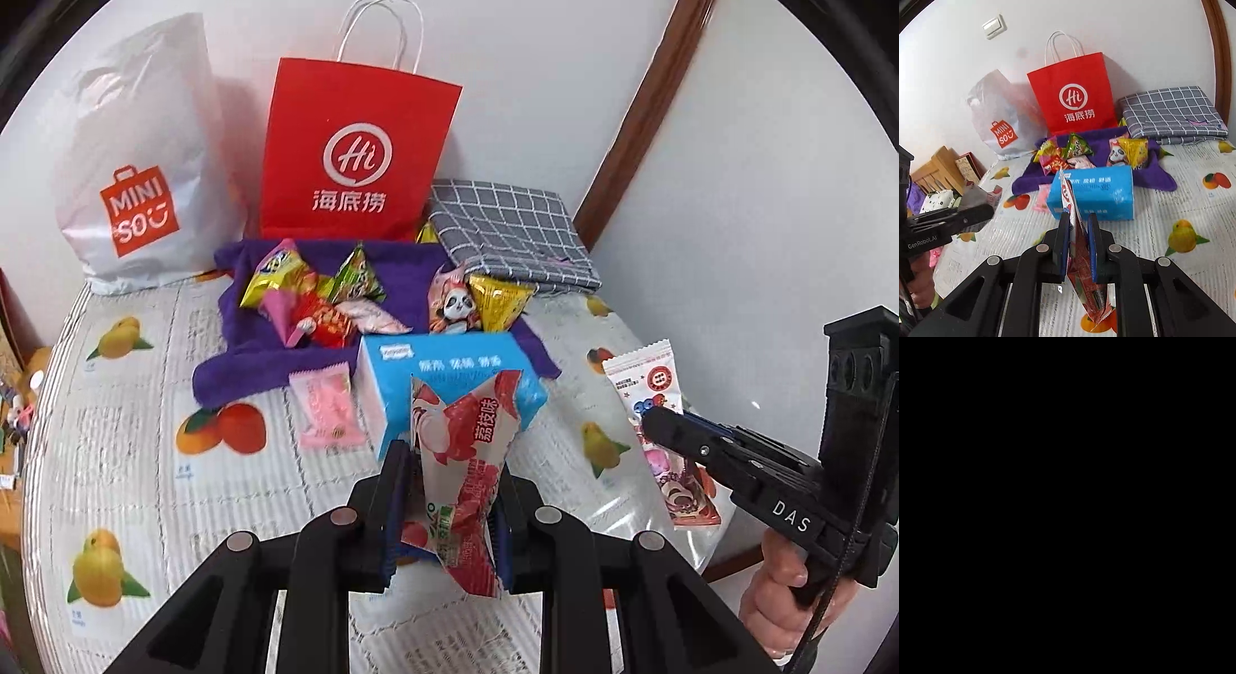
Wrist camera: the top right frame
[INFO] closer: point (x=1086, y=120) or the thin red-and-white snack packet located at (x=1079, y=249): the thin red-and-white snack packet located at (x=1079, y=249)
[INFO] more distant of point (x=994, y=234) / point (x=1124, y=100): point (x=1124, y=100)
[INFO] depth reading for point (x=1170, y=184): 27.4 centimeters
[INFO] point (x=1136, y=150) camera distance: 30.4 centimeters
